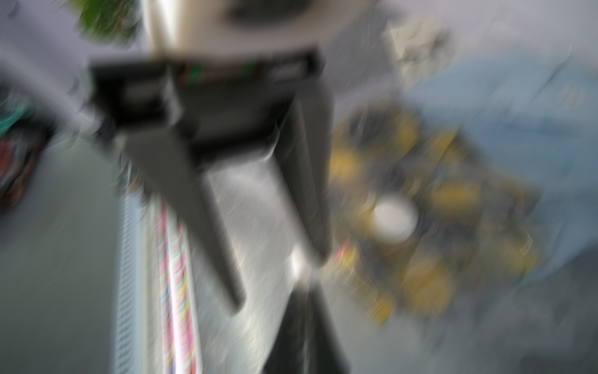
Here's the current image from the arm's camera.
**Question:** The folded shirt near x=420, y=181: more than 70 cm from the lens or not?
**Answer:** Nope

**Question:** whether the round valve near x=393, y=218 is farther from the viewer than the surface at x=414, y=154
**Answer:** Nope

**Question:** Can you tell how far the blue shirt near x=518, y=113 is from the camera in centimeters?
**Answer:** 31.6 cm

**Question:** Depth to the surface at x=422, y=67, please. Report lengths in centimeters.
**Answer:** 46.6 cm

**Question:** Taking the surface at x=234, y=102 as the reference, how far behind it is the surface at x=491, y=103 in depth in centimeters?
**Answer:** 25.8 cm

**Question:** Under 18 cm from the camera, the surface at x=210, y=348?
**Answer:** Nope

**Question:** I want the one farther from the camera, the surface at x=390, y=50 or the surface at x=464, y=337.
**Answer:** The surface at x=390, y=50

